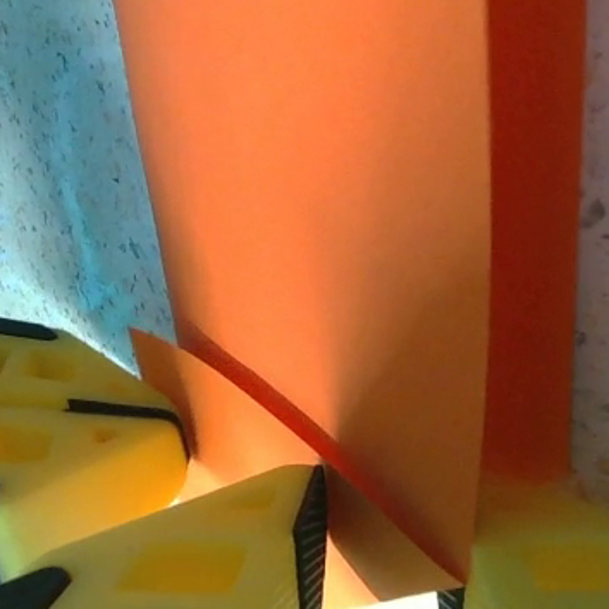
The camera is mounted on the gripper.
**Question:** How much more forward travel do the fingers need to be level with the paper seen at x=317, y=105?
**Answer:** About 18 millimetres, forward only.

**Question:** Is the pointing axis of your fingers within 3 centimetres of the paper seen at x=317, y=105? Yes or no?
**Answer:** No.

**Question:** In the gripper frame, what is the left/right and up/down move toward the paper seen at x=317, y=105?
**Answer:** It's 8 millimetres to the left and 50 millimetres up in the gripper's frame.

